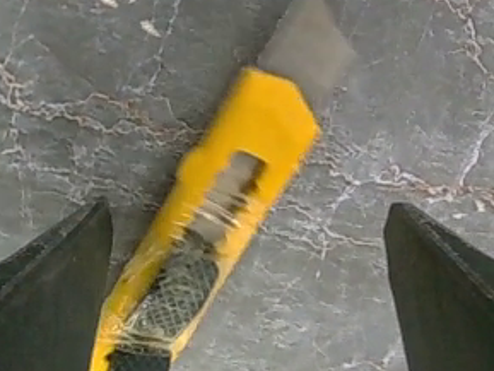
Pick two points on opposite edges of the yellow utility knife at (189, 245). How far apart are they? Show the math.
Actual size ≈ 2.2 cm
Endpoints: (153, 223), (229, 271)
Apparent size = √((229 − 153)² + (271 − 223)²) = 90 px
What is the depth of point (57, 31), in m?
0.134
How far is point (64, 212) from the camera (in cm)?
15.0
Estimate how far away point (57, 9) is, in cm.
13.2
